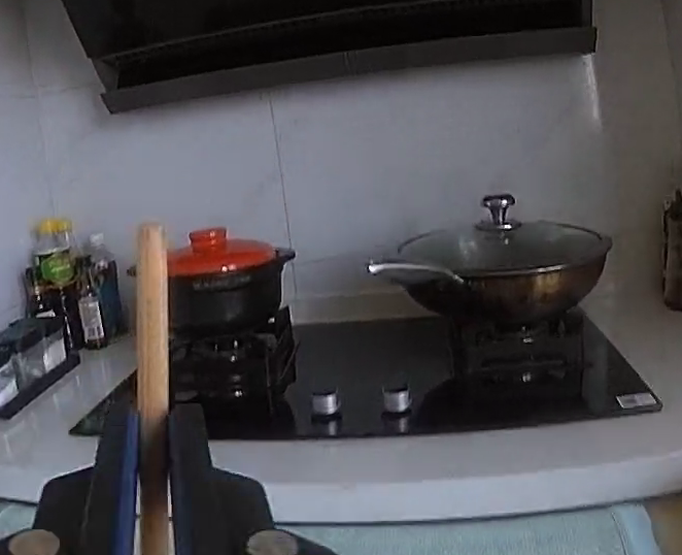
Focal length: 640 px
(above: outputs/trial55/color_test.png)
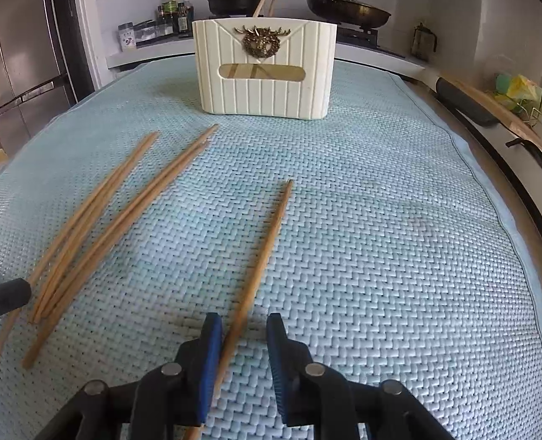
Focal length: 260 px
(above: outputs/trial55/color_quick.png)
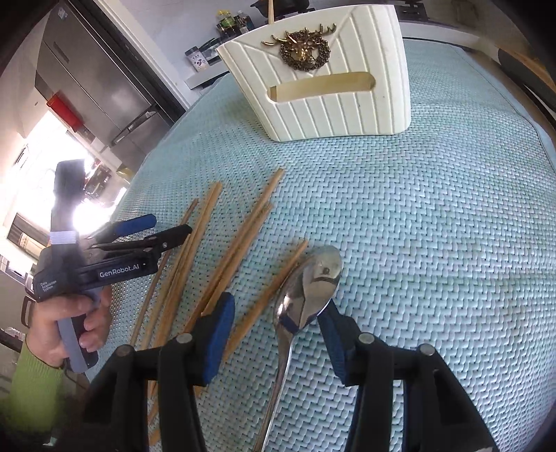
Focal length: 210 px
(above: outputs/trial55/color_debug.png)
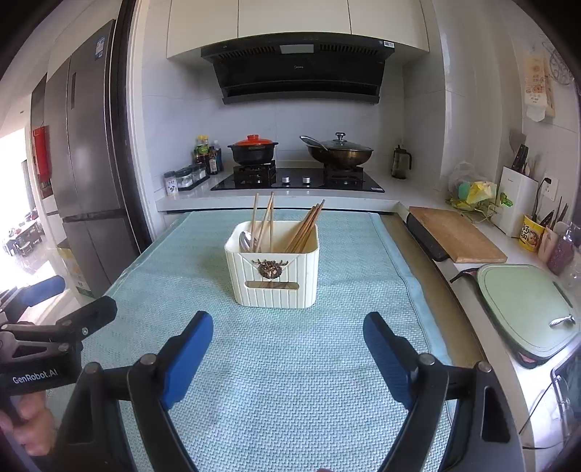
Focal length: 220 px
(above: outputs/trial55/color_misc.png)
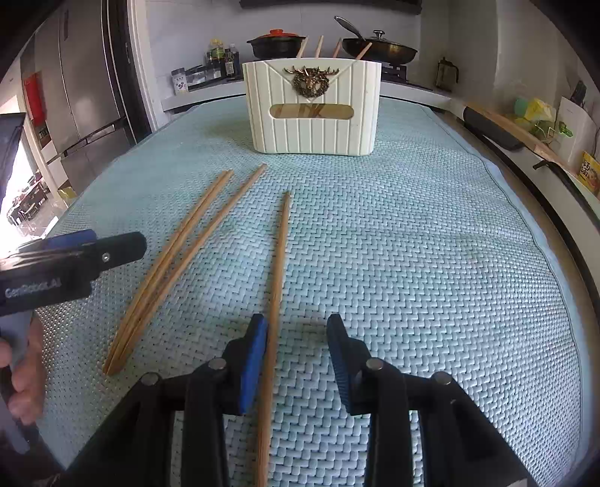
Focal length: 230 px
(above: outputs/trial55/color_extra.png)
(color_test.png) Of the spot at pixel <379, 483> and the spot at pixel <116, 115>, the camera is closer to the spot at pixel <379, 483>.
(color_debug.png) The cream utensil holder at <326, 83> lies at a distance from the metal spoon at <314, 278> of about 0.153 metres.
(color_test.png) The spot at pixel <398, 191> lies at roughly 1.149 metres from the camera.
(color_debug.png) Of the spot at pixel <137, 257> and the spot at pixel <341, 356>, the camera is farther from the spot at pixel <137, 257>.
